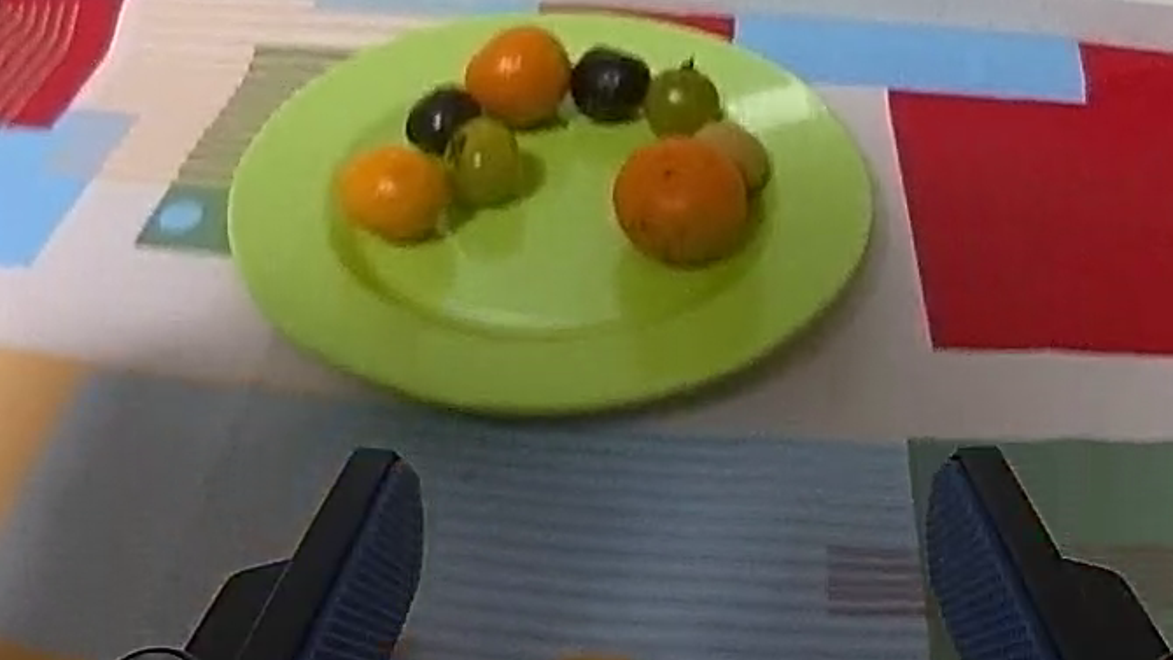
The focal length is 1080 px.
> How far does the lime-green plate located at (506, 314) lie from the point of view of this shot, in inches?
That's 13.0 inches.
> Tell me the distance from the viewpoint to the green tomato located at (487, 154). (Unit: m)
0.359 meters or so.
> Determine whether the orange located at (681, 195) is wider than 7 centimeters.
no
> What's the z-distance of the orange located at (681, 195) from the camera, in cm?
About 33.4 centimeters from the camera.
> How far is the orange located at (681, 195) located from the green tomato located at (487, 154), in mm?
roughly 71 millimeters
